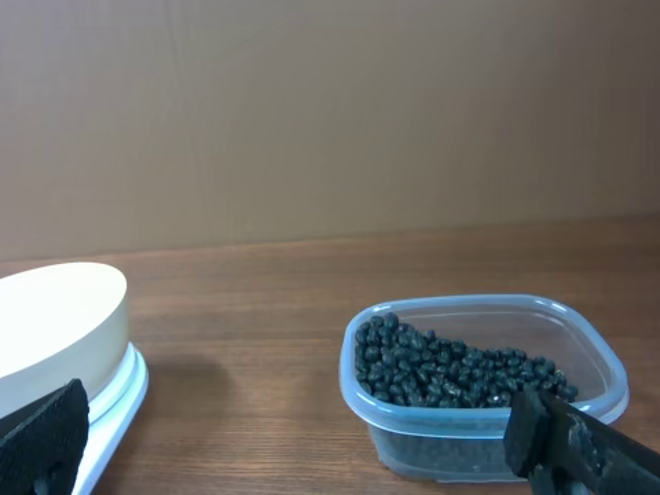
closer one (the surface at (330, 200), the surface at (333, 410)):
the surface at (333, 410)
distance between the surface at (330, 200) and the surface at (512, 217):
0.247 m
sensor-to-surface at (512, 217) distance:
0.617 m
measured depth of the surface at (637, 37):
0.520 m
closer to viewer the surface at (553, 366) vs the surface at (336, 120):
the surface at (553, 366)
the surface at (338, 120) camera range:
0.574 m
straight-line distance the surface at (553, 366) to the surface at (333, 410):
0.161 m
